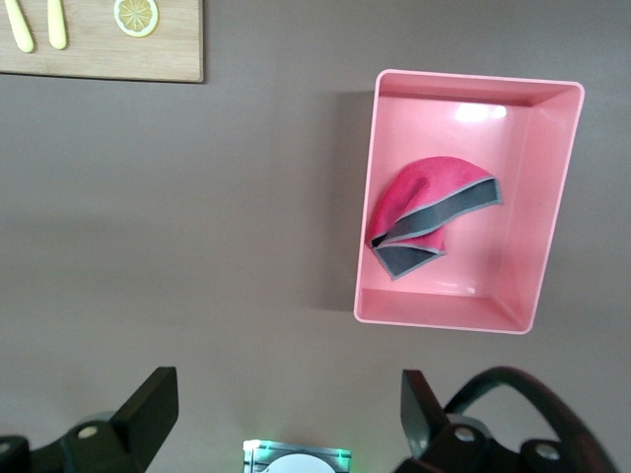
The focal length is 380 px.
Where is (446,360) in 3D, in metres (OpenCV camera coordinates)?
(0.215, 0.205, 0.638)

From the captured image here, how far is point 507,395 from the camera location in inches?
25.53

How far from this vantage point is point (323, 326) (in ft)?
2.078

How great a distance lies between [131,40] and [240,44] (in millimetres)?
151

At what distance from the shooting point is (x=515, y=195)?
567 millimetres

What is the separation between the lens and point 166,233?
0.606m

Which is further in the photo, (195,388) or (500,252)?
(195,388)

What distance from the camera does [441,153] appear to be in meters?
0.560

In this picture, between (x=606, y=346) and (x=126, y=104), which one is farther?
(x=606, y=346)

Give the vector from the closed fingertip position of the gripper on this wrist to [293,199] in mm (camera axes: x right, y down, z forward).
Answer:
(-27, -119, 421)

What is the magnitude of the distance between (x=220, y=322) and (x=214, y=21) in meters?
0.459

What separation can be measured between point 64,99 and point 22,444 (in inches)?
23.91

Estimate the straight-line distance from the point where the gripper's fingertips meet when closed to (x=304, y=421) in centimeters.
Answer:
58.1

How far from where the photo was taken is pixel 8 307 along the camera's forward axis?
65.1 centimetres

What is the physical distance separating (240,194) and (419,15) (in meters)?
0.357

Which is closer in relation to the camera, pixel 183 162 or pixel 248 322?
pixel 183 162

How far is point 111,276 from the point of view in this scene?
628 mm

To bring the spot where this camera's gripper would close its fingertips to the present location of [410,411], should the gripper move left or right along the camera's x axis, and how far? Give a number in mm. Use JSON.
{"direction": "right", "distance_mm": 43}

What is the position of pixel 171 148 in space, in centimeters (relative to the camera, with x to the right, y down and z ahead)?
(-22.1, -13.6, 57.3)

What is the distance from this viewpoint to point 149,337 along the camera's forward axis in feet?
2.141

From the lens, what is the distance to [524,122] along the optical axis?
54.3 centimetres

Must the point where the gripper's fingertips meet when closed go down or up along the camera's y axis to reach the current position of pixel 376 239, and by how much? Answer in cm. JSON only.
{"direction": "up", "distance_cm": 5.7}

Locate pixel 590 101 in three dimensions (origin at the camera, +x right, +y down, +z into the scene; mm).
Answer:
(383, -192, 532)

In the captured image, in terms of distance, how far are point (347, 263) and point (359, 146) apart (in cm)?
18.2

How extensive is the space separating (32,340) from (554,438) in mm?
938
